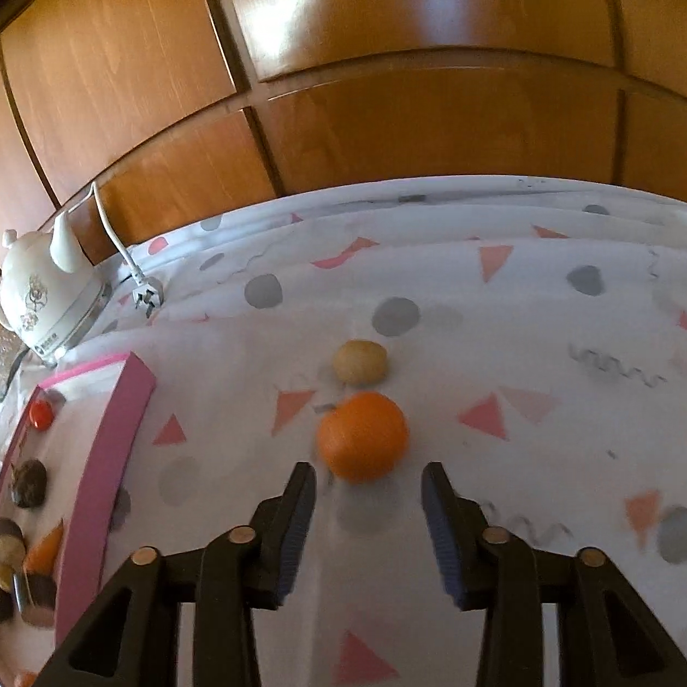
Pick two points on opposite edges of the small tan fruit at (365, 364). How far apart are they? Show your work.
Physical size ≈ 2.9 cm
Endpoints: (332, 364), (389, 364)
Apparent size = 389 - 332 = 57 px
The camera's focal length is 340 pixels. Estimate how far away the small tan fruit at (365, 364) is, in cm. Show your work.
Distance from the camera = focal length · physical size / apparent size = 340 · 2.9 / 57 = 17.3 cm
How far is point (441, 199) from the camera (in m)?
0.291
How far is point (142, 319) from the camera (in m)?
0.276
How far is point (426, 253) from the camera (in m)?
0.202
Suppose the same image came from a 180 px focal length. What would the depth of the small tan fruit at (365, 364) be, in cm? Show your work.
Distance from the camera = focal length · physical size / apparent size = 180 · 2.9 / 57 = 9.2 cm
